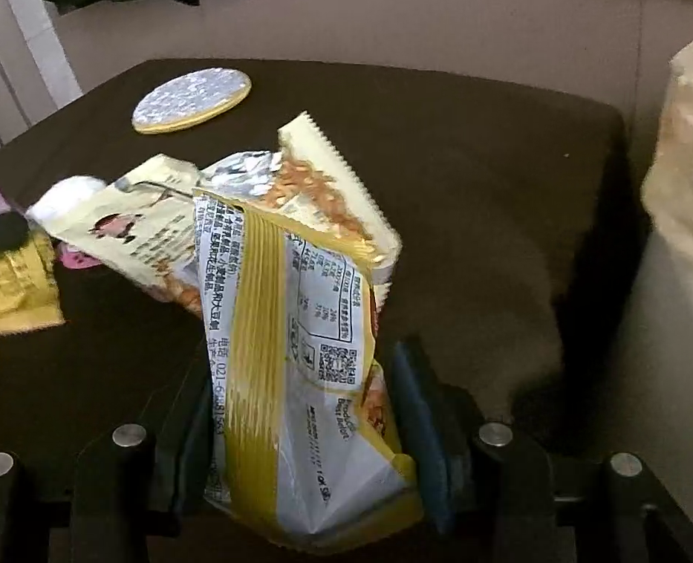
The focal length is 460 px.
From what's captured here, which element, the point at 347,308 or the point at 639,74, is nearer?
the point at 347,308

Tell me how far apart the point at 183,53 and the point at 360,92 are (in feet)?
1.036

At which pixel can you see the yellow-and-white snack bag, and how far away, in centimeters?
(306,373), 10.0 centimeters

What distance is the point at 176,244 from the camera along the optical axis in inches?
7.57

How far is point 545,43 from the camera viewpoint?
0.877 ft

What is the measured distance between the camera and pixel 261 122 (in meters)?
0.313

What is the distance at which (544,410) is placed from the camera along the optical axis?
0.463ft

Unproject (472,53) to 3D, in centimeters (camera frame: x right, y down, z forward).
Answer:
(9.9, -16.9, 30.6)

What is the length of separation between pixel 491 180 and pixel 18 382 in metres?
0.258

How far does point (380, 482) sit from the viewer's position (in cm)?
8.9

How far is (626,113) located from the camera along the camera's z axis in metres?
0.264

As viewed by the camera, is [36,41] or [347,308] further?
[36,41]

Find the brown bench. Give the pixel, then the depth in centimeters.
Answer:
(499, 186), 22.2 centimeters

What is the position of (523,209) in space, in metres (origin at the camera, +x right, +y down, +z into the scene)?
(0.085, -0.033, 0.207)

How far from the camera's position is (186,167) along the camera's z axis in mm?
243

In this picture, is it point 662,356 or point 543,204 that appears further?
point 543,204

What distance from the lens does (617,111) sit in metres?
0.261

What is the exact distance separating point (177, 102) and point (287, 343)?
32.3cm

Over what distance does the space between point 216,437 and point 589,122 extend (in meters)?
0.277
